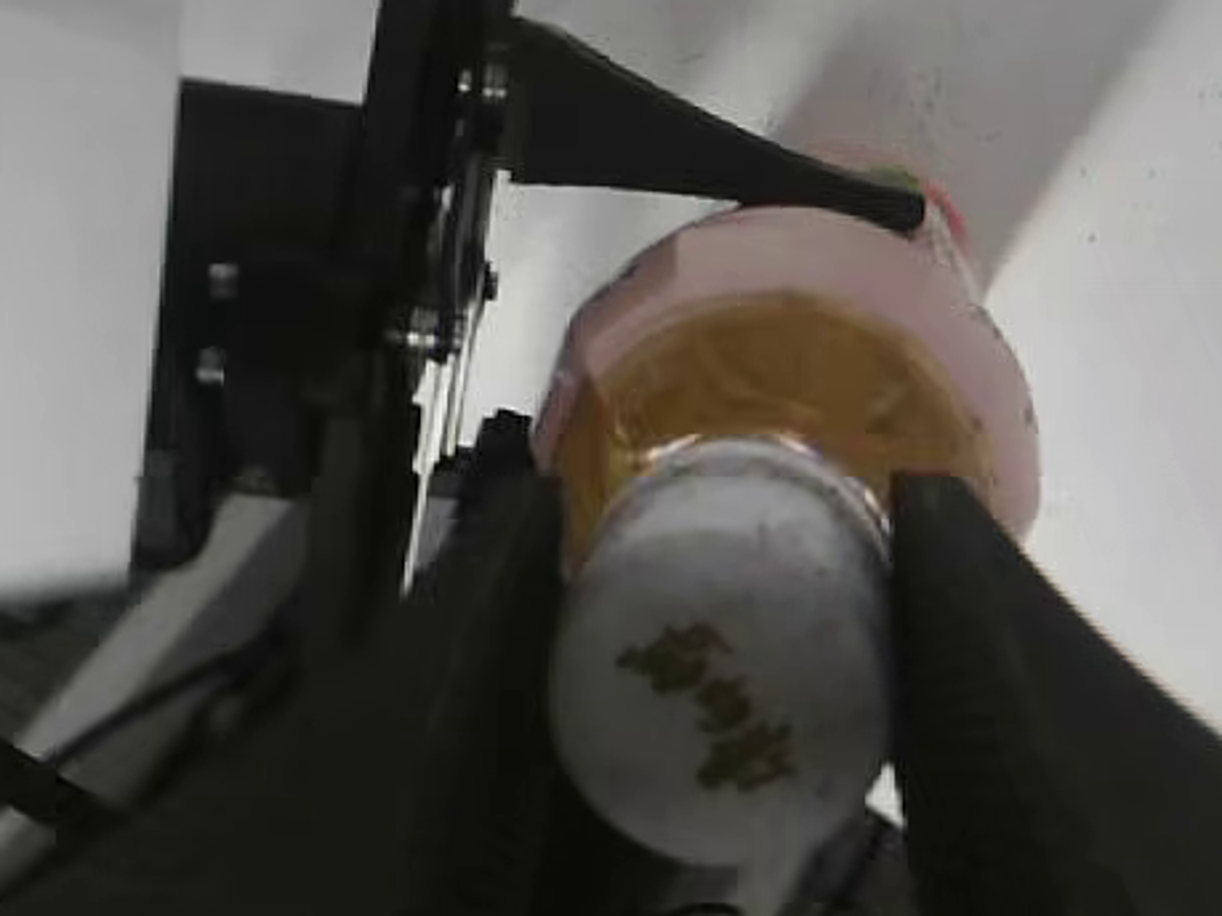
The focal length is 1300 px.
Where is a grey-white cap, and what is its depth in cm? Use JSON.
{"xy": [722, 653], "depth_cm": 10.2}
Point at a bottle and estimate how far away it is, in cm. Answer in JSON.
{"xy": [781, 360], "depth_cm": 14.3}
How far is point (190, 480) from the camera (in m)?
0.191
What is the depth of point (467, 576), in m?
0.096
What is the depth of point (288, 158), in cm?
18.4
